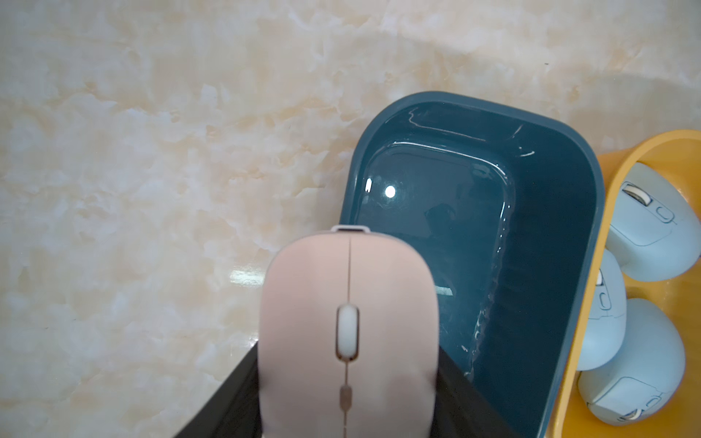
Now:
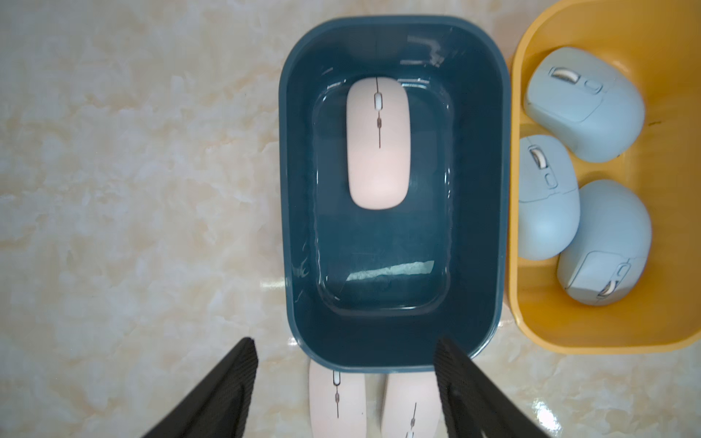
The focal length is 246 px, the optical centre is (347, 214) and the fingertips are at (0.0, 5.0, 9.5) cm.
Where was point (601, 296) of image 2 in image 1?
[622, 419]
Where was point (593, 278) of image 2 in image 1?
[620, 402]
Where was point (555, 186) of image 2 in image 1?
[608, 308]
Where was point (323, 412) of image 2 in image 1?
out of view
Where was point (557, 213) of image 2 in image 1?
[603, 334]
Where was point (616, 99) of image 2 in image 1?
[683, 232]
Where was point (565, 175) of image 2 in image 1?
[619, 297]
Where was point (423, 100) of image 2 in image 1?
[485, 181]
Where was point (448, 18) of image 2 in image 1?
[558, 123]
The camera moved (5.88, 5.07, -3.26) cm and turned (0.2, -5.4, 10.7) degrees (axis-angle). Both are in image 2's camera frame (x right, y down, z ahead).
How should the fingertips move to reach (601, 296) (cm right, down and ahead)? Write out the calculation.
Same point in image 1: (622, 419)
Lens distortion: small
Corrected for the turn = (622, 419) rotated by (-0.2, 5.4, -10.7) degrees = (722, 383)
Parallax in x = 722 - 601 = 121 px
Pixels from centre = 722 - 347 = 375 px
Depth = (focal length * move right - pixels from centre * move ahead) / parallax = (246 * 5.88 - 375 * (-3.26)) / 121 = (1446.48 - (-1222.5)) / 121 = 2668.98 / 121 = 22.1 cm
Right of the camera ~ 22.9 cm
Down from the camera ~ 7.0 cm
Offset = (right, down, depth) - fingertips = (22.9, 7.0, 22.1) - (0.0, 5.0, 9.5) = (22.9, 2.0, 12.6) cm
Between the fingers? no
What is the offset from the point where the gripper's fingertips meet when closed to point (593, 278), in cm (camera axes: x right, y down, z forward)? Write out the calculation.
Same point in image 1: (620, 402)
Lens distortion: small
Corrected for the turn = (620, 402) rotated by (-0.2, 5.4, -10.7) degrees = (715, 364)
Parallax in x = 715 - 593 = 122 px
Pixels from centre = 715 - 347 = 368 px
Depth = (focal length * move right - pixels from centre * move ahead) / parallax = (246 * 5.88 - 368 * (-3.26)) / 122 = (1446.48 - (-1199.68)) / 122 = 2646.16 / 122 = 21.7 cm
Right of the camera ~ 21.7 cm
Down from the camera ~ 5.3 cm
Offset = (right, down, depth) - fingertips = (21.7, 5.3, 21.7) - (0.0, 5.0, 9.5) = (21.7, 0.3, 12.2) cm
Between the fingers? no
